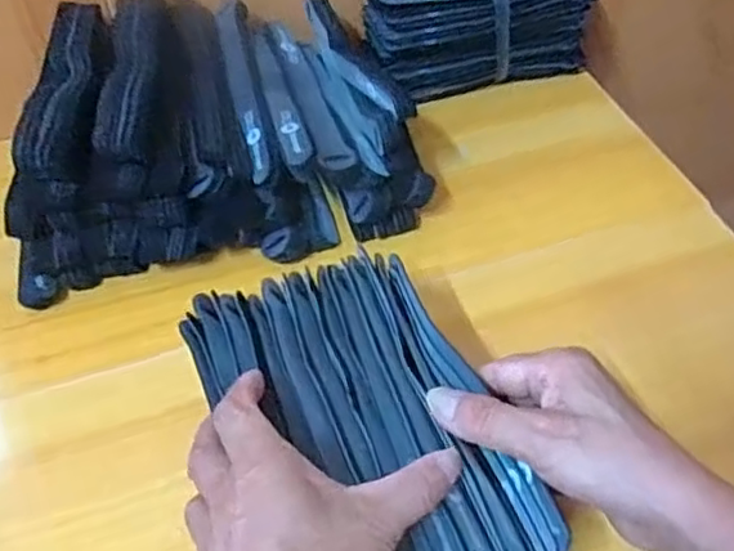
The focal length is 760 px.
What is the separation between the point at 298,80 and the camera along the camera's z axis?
0.616 meters

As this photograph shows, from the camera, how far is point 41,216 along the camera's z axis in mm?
547

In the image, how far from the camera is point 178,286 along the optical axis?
1.904 ft

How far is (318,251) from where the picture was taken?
1.922 ft

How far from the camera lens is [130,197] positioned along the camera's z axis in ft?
1.795

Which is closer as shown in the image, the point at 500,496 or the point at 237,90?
the point at 500,496

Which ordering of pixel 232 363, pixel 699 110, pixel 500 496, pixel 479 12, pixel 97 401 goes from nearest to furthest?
pixel 500 496, pixel 232 363, pixel 97 401, pixel 479 12, pixel 699 110

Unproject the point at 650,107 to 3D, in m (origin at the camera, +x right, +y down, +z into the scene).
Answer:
(0.502, -0.297, 1.293)

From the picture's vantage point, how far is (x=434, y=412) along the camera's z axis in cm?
37.4

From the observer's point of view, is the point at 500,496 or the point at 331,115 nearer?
the point at 500,496

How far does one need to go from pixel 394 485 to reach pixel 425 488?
0.015 meters

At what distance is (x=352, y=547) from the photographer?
0.991ft

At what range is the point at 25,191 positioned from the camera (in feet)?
1.770

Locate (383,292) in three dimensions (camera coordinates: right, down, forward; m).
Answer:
(0.010, 0.010, 0.436)

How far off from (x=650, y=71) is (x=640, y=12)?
0.101 meters

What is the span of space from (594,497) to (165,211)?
361mm

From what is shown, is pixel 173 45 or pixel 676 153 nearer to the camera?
pixel 173 45

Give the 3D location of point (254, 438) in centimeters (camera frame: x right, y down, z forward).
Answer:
(-4.9, 7.2, 34.1)

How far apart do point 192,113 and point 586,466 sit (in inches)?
15.29

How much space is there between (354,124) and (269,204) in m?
0.090

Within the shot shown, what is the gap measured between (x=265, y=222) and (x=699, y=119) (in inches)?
37.21

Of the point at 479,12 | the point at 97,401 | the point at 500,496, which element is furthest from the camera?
the point at 479,12

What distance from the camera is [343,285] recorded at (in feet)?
1.443
